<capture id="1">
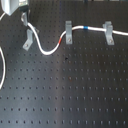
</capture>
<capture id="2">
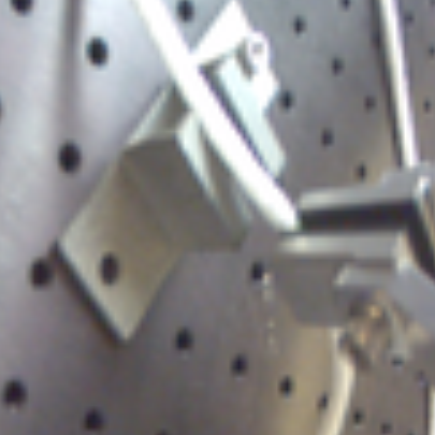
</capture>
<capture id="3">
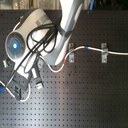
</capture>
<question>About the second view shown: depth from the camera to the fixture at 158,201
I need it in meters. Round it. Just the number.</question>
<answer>0.16</answer>
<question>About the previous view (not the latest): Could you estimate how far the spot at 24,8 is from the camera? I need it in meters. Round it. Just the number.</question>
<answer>0.14</answer>
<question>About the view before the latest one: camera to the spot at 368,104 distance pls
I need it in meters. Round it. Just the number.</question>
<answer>0.24</answer>
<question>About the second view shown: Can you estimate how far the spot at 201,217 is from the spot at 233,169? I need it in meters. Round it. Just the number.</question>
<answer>0.02</answer>
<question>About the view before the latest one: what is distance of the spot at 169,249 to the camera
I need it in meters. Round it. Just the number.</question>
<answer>0.17</answer>
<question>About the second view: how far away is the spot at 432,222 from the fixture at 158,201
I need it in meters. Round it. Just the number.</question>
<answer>0.07</answer>
